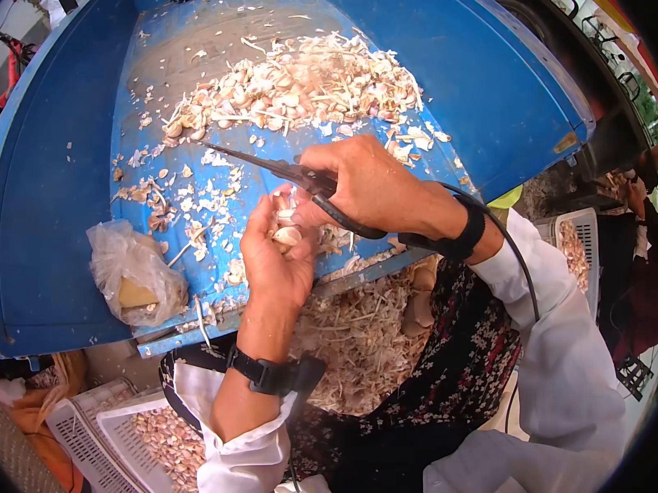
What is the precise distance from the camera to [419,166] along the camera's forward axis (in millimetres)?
374

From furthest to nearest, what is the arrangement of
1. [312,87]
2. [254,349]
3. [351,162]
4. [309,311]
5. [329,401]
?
[329,401] > [309,311] > [312,87] > [254,349] > [351,162]

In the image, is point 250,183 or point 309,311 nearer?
point 250,183

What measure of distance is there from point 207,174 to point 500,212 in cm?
92.4

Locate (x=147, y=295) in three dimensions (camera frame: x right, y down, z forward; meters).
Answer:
(-0.231, 0.067, 0.260)

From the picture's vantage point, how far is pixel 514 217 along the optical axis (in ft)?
0.66

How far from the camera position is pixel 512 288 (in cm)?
20.5

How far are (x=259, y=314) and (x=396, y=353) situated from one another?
492 mm

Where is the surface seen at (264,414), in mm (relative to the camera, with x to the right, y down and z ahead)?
(-62, 175, 212)

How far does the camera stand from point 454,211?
185 mm

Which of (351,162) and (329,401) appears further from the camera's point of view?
(329,401)

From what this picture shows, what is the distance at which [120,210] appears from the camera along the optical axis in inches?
12.10

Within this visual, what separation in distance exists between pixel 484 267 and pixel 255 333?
0.757 ft

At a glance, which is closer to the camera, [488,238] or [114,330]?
[488,238]

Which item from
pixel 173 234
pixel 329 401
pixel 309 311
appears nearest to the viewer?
pixel 173 234

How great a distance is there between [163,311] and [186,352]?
0.06 meters

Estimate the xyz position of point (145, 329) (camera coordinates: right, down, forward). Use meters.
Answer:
(-0.258, 0.123, 0.276)

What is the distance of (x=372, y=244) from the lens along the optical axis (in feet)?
1.09

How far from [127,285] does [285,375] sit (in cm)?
22.3

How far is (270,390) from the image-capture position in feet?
0.73

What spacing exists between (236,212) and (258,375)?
0.703 feet

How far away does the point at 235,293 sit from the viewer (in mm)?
307

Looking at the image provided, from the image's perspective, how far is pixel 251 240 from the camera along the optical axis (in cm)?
23.4
